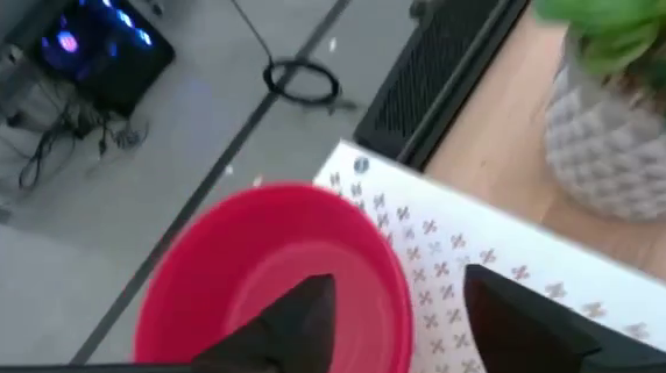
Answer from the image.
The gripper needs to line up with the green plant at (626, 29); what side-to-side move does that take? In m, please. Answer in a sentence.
The side-to-side move that centers the gripper on the green plant at (626, 29) is 0.12 m right.
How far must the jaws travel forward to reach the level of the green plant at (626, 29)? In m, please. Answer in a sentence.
Looking down the gripper's axis, the fingertips are behind the green plant at (626, 29) by 0.11 m.
